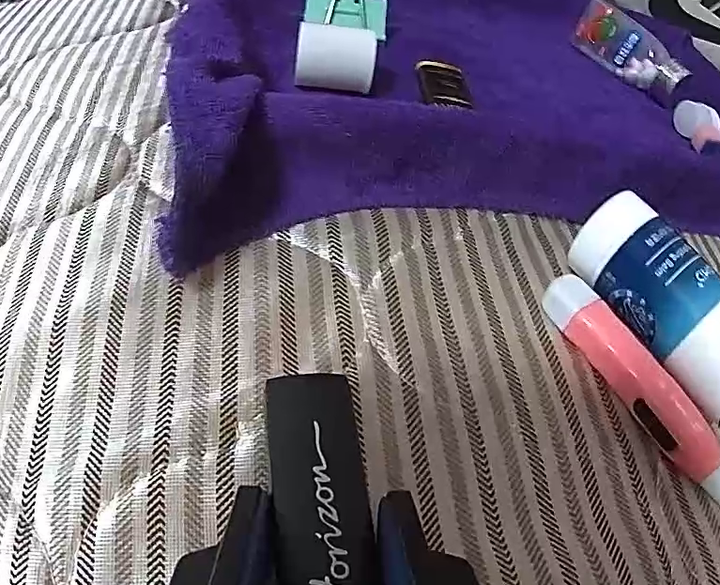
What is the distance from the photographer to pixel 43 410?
0.13 metres

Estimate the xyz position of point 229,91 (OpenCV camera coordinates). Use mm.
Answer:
(-35, -56, 151)

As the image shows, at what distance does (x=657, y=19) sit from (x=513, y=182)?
0.29 m

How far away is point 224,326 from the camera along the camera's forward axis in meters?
0.15

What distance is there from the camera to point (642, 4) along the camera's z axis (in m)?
0.37

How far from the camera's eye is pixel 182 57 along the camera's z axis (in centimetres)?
16.4

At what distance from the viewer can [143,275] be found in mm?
158

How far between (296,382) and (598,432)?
0.286 feet

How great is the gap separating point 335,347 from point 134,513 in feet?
0.22

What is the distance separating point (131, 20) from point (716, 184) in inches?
11.92

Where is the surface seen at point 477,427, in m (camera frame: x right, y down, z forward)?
(0.031, 0.035, 0.145)

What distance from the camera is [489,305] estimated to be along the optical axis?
0.577 feet

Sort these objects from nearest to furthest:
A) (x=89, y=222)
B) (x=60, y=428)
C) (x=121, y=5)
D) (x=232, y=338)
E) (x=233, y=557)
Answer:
1. (x=233, y=557)
2. (x=60, y=428)
3. (x=232, y=338)
4. (x=89, y=222)
5. (x=121, y=5)

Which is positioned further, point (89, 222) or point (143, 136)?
point (143, 136)

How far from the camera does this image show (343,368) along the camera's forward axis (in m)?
0.15

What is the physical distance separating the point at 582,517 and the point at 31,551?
0.13 m

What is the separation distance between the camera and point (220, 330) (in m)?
0.15

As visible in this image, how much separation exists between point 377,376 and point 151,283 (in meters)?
0.07

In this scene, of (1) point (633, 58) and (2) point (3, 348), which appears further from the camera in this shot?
(1) point (633, 58)

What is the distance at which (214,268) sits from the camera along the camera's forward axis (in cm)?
16.5

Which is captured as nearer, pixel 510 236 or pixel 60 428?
pixel 60 428

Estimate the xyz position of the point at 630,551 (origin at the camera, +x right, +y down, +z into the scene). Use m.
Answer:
(0.071, 0.064, 0.127)

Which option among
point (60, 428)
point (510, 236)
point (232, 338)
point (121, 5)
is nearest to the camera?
point (60, 428)
